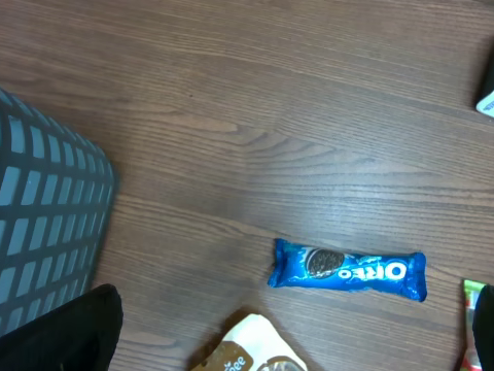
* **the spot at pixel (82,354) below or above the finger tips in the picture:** Below
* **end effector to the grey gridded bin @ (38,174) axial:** 0.147 m
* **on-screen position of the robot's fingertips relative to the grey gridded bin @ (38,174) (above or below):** Below
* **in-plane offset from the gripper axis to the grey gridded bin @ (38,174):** 0.184 m left; 0.026 m down
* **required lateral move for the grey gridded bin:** Left
